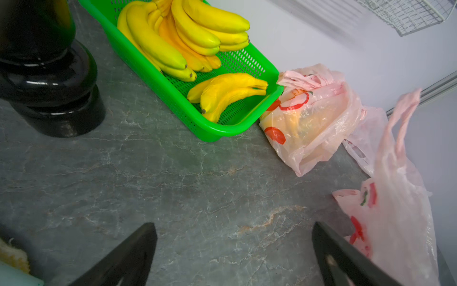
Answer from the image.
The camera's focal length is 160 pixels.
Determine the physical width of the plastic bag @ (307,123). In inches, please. 8.1 in
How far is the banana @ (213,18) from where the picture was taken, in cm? 32.3 cm
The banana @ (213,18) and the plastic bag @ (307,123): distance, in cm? 28.1 cm
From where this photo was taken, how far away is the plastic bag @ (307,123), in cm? 34.6 cm
